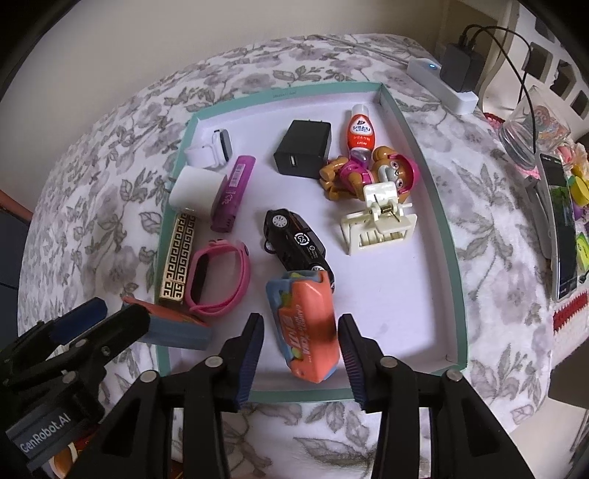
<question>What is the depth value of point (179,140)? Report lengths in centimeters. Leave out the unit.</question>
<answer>24.9</answer>
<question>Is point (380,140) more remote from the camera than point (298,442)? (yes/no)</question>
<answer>yes</answer>
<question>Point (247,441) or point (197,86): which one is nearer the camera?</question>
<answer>point (247,441)</answer>
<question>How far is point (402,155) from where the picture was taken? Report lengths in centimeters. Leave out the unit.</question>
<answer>14.9</answer>
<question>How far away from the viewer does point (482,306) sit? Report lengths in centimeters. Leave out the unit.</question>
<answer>14.6</answer>
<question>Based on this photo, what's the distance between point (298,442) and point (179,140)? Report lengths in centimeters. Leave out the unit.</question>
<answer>36.7</answer>
